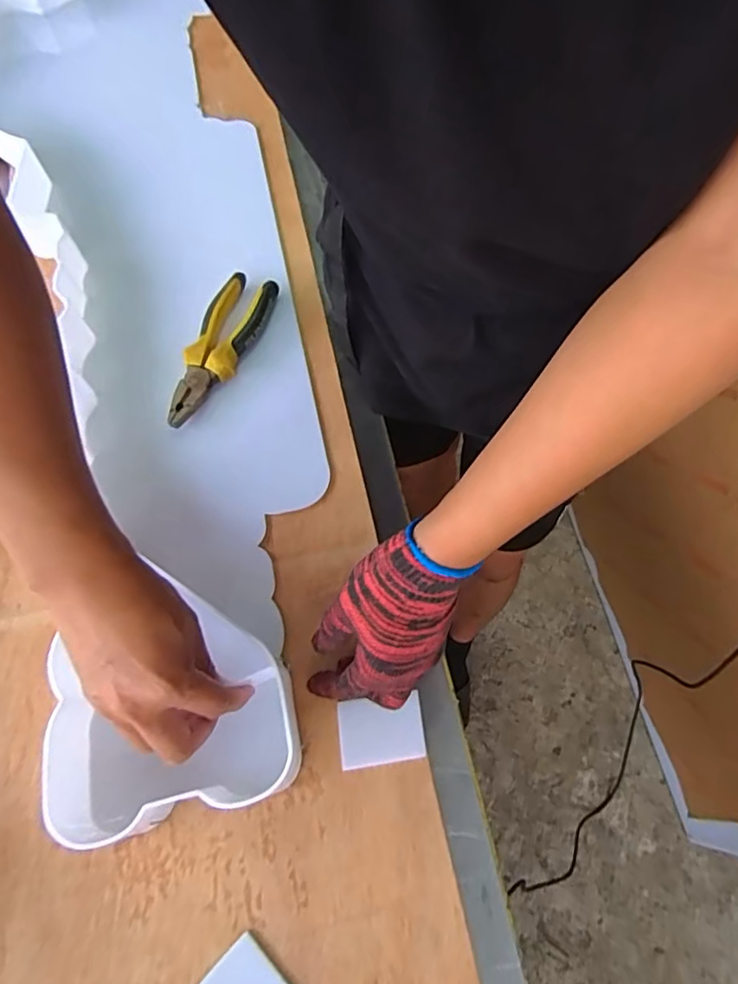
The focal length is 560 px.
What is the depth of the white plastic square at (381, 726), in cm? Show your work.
Edges: (338, 737), (423, 726)
Actual size across the view ≈ 6.6 cm
Apparent size = √((423 − 338)² + (737 − 726)²) = 86 px
Depth = focal length × actual size / apparent size = 560 × 6.6 / 86 = 43.0 cm
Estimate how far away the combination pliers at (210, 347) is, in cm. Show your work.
Edges: (267, 280), (177, 428)
Actual size across the view ≈ 17.5 cm
Apparent size = √((267 − 177)² + (428 − 280)²) = 173 px
Depth = focal length × actual size / apparent size = 560 × 17.5 / 173 = 56.6 cm
